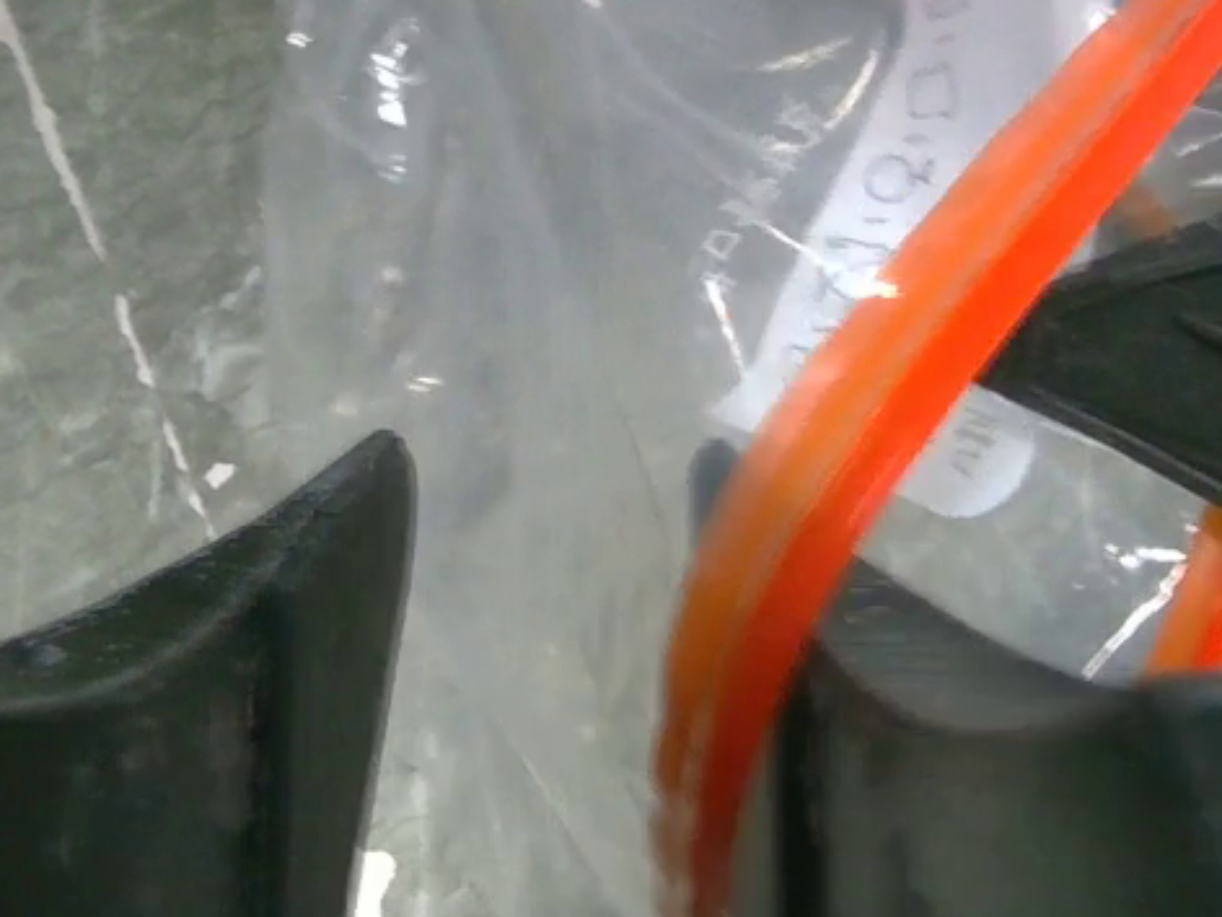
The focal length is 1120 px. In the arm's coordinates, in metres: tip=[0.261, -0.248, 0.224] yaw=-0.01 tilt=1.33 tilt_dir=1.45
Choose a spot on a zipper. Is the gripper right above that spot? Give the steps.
Zipper: at (948, 294)
Going straight down, the gripper lands at: (274, 648)
Offset right in the image ~ 0.014 m
Offset up in the image ~ -0.001 m
Image right, in the arm's axes = (cos(yaw), sin(yaw)) = (cos(-0.01), sin(-0.01)) = (1.000, -0.010)
Image up, in the arm's axes = (-sin(yaw), cos(yaw)) = (0.010, 1.000)
Move = offset right * image right + offset up * image up = 0.014 * (1.000, -0.010) + (-0.001) * (0.010, 1.000) = (0.014, -0.001) m
Target = tip + move = (0.261, -0.248) + (0.014, -0.001) = (0.275, -0.249) m
Distance to move = sqrt(0.014**2 + (-0.001)**2) = 0.014 m
Lined up (within 0.02 m)? 0.014 < 0.02, so yes
